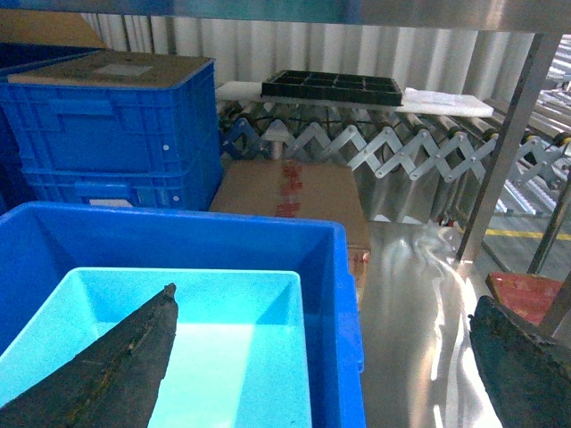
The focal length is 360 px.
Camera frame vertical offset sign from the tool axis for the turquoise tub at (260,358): down
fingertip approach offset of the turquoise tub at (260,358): 26.0 cm
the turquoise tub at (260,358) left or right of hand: left
